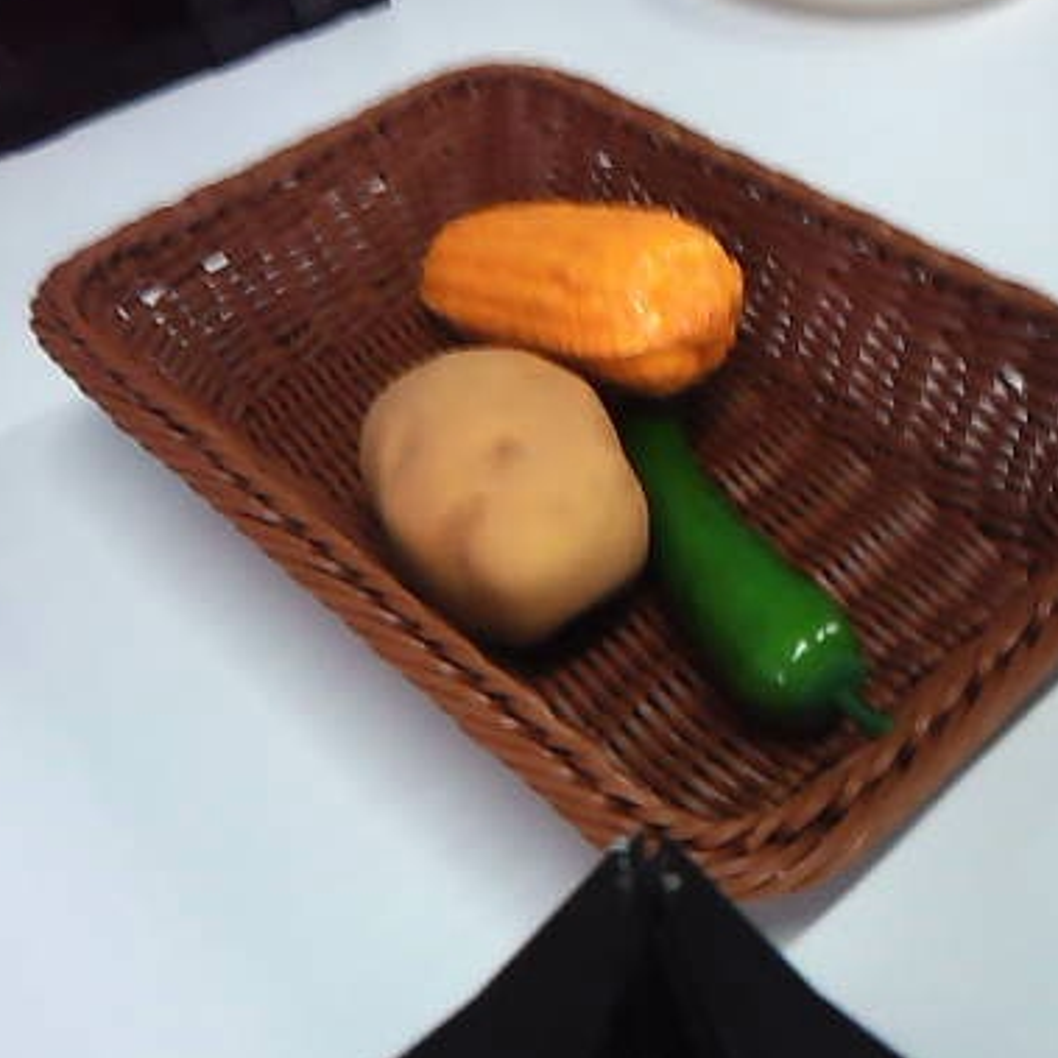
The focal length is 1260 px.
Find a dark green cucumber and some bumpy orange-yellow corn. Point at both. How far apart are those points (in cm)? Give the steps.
Dark green cucumber: pixel (735, 573), depth: about 31.2 cm
Bumpy orange-yellow corn: pixel (584, 288), depth: about 33.3 cm
Offset in the image plane: about 8.5 cm
Depth offset = 33.3 - 31.2 = 2.1 cm
Straight-line distance = sqrt(offset in the image plane^2 + depth offset^2) = sqrt(8.5^2 + 2.1^2) = 8.8 cm
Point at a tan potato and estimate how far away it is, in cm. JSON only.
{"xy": [506, 489], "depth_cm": 29.1}
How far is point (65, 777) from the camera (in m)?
0.34
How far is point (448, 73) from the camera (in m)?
0.43
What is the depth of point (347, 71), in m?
0.58
